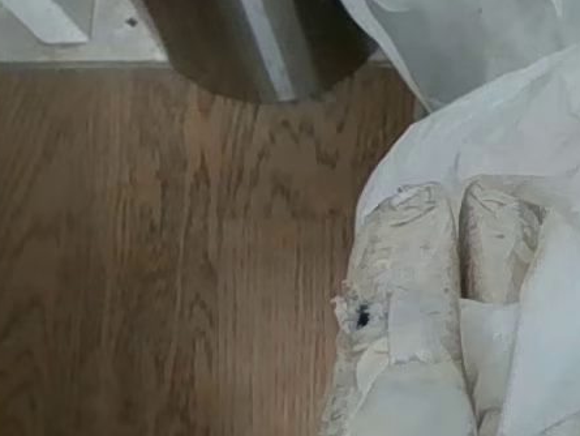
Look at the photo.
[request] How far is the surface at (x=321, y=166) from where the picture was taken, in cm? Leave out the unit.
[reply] 68.4
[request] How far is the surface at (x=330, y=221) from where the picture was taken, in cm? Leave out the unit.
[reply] 67.2
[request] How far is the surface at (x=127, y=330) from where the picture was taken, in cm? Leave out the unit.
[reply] 67.8
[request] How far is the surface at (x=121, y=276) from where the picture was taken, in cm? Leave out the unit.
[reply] 68.9
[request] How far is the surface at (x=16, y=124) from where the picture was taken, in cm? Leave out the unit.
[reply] 73.4
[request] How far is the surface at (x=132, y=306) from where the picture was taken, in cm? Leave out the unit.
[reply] 68.2
